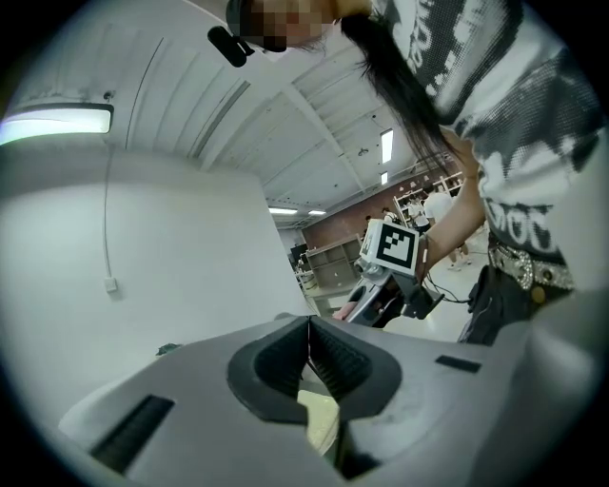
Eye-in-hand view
From the camera, how far is point (325, 116)?
a) 87 cm
b) 160 cm
b
Depth reading at point (259, 272)?
a) 170 cm
b) 449 cm
c) 276 cm
a
is point (390, 181) behind point (261, 297) depth-wise
a) No
b) Yes
b
Let me know the depth of point (299, 114).
a) 146 cm
b) 22 cm
c) 78 cm
d) 42 cm
a
